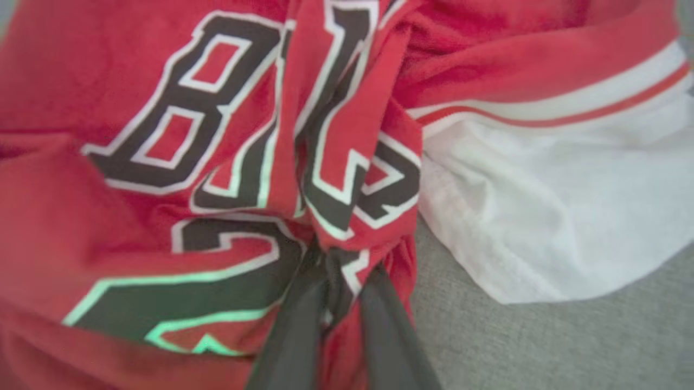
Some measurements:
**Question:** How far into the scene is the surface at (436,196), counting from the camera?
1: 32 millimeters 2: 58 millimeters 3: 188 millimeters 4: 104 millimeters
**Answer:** 4

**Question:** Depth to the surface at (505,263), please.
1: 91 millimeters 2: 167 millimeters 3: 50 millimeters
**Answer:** 1

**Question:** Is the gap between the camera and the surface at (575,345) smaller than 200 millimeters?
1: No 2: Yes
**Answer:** 2

